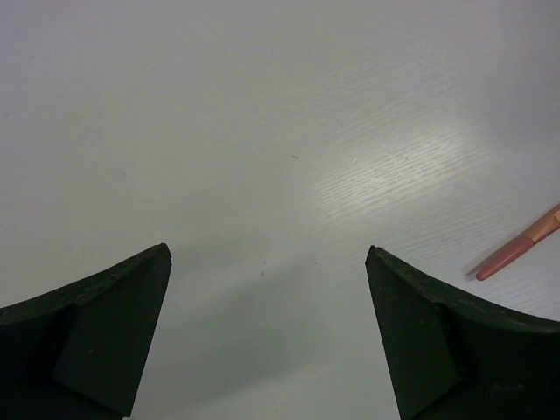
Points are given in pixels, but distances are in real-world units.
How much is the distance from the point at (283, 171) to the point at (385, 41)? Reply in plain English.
The distance is about 13.4 centimeters.
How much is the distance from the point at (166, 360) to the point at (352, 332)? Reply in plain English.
The distance is about 14.4 centimeters.
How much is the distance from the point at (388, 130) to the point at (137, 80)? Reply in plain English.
The distance is about 20.3 centimeters.
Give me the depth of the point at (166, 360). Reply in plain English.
Approximately 26.0 centimeters.
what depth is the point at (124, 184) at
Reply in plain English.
About 26.8 centimeters from the camera.
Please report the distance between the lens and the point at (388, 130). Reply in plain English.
Somewhere near 27.0 centimeters.
